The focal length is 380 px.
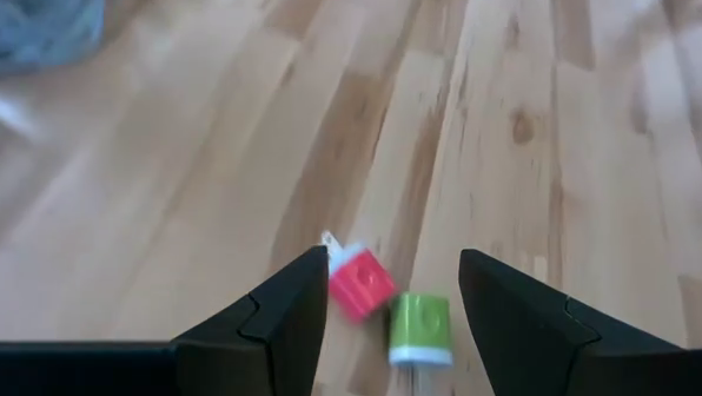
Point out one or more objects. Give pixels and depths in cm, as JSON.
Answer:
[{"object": "small red block", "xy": [359, 286], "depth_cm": 20.6}, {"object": "small green cube", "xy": [419, 329], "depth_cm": 19.7}]

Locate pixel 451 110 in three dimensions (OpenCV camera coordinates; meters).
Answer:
(0.084, -0.073, 0.318)

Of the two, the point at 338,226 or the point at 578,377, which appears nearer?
the point at 578,377

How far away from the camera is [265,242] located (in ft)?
0.795

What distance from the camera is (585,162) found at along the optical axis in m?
0.307

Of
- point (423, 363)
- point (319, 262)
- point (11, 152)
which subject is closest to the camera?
point (319, 262)

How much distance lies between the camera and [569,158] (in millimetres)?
307

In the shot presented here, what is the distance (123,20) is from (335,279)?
28.6 cm

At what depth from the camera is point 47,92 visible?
278 millimetres

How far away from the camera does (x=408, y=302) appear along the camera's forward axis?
0.675 ft

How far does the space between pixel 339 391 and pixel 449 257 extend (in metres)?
0.108

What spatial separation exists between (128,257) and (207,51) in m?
0.179

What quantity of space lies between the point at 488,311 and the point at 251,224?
187 millimetres

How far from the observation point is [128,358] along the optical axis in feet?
0.116

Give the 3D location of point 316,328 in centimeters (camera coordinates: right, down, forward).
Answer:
(-0.8, 3.0, 8.9)

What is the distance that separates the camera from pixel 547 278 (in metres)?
0.252

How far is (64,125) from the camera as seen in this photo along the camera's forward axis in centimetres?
26.6

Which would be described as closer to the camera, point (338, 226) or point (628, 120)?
point (338, 226)
